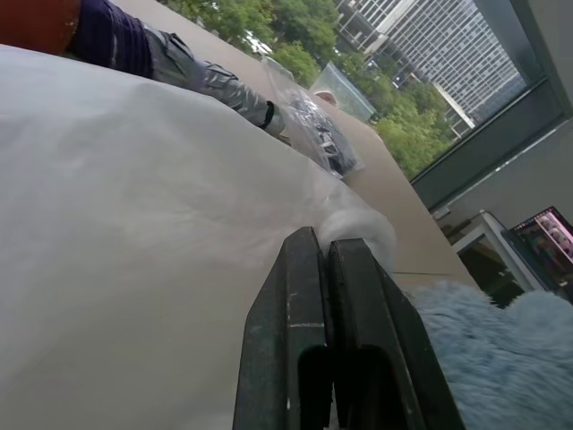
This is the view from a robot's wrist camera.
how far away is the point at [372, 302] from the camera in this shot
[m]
0.065 m
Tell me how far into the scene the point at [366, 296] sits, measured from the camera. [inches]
2.6 in
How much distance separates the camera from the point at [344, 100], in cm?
93.5 cm
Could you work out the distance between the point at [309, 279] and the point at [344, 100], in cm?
93.3 cm
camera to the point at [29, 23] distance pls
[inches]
6.9 in
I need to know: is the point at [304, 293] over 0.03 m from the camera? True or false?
true
